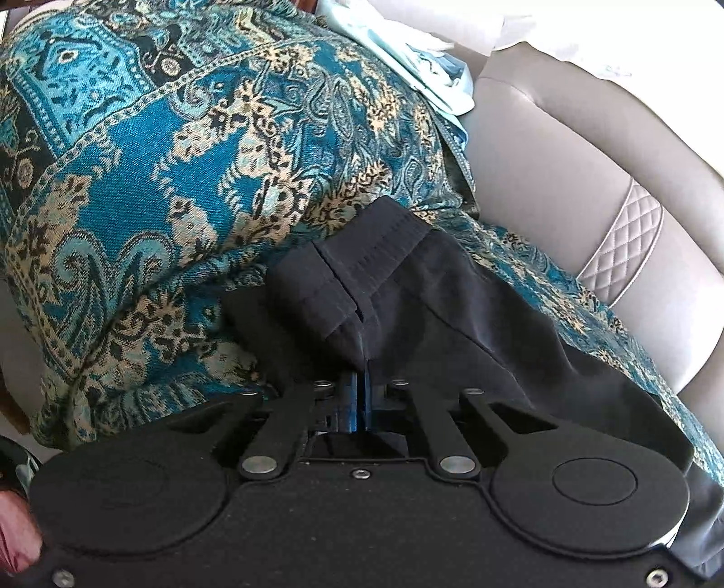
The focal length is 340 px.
Question: Pixel (229, 71) to the blue patterned throw near (181, 181), how far? I need it in millimeters. Digits only.
Answer: 94

Question: The light blue garment near (430, 77) and the blue patterned throw near (181, 181): which of them is farther from the lens?
Answer: light blue garment

Question: How far is pixel (178, 65) from where the picture was taken? I need it in millimeters. Digits only.
Answer: 153

Question: What distance separates pixel (242, 137) from the camera? I need it in millimeters. Digits only.
Answer: 193

Question: What is the depth value of pixel (622, 323)? I need it in millimeters. Digits only.
Answer: 437

